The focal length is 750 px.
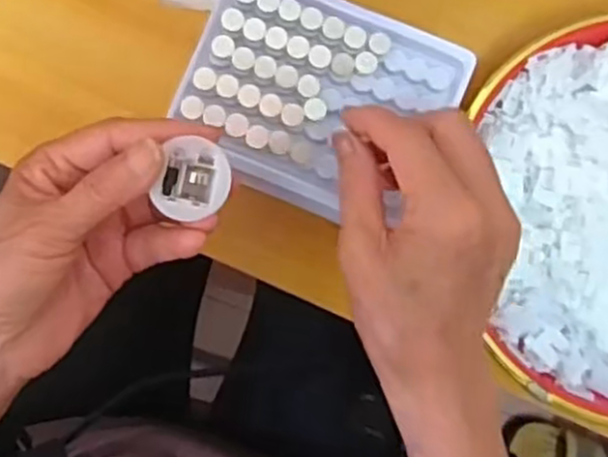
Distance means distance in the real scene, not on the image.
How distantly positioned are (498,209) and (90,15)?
0.238 meters

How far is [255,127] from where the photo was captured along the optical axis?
0.357 meters

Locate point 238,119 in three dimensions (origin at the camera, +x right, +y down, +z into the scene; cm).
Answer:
(-3.3, -5.2, 35.6)

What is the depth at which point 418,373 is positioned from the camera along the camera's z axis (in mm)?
315

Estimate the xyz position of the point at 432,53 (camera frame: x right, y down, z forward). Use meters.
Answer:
(0.061, -0.087, 0.378)

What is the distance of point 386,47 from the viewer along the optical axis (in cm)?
37.1

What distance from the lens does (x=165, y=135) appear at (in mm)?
288

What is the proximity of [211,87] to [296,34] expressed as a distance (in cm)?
4.9

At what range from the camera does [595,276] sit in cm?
43.2

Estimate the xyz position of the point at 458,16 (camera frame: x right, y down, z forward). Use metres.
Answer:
(0.089, -0.126, 0.458)

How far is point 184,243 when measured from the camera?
0.973 ft

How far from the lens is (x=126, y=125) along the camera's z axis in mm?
292

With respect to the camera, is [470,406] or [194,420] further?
[194,420]

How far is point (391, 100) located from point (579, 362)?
183 mm

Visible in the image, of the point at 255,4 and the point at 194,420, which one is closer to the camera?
the point at 255,4

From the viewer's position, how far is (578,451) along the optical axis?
935mm

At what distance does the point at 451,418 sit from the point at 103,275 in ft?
0.508

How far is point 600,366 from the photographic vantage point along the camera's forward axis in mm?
445

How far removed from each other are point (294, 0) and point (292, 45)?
2.2cm

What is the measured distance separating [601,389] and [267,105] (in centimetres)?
24.5
